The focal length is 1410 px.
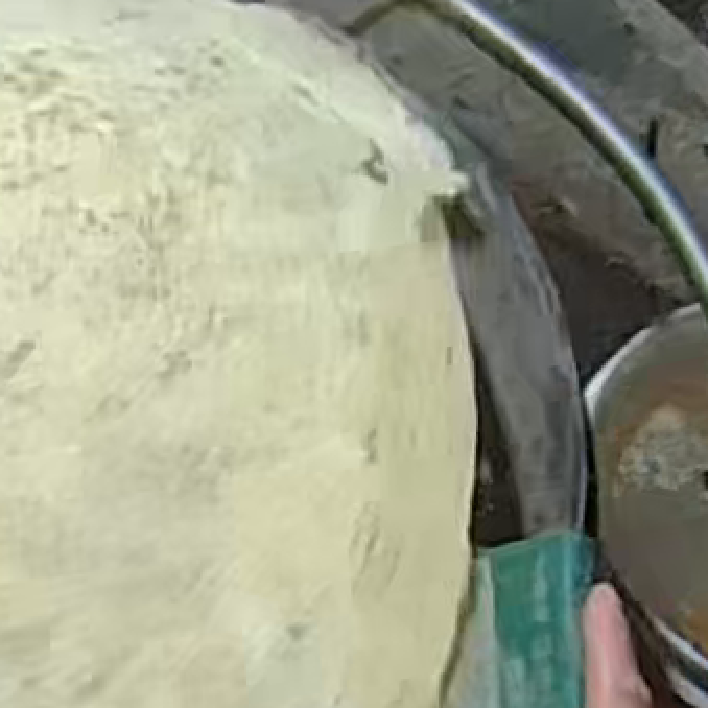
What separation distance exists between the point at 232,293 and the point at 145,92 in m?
0.137

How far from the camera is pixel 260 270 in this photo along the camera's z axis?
2.224ft

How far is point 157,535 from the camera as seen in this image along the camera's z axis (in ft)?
1.952

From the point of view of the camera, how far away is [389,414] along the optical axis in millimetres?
614

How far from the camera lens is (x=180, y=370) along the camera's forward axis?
645 millimetres

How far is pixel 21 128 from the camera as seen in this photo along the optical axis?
0.722 meters

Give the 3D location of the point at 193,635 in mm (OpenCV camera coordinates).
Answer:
(-64, 113, 567)

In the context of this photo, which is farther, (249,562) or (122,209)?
(122,209)

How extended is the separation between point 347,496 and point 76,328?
0.154 m

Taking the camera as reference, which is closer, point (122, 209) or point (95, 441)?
point (95, 441)

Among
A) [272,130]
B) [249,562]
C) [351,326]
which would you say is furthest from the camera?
[272,130]

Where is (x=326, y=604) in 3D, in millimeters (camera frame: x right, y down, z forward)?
(-11, 102, 570)

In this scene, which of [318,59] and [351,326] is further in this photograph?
[318,59]

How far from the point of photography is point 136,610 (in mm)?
574

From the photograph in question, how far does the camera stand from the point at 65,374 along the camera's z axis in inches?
25.21

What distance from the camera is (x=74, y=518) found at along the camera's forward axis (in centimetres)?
59.8

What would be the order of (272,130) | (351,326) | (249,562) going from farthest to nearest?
(272,130), (351,326), (249,562)

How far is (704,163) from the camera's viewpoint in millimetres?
1028

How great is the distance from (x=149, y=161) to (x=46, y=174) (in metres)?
0.050

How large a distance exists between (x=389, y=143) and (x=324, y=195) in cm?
4.6

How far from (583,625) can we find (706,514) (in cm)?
43.1

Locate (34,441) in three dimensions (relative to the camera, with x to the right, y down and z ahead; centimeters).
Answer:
(-13.8, 3.8, 61.9)

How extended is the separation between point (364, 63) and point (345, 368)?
19.1 centimetres
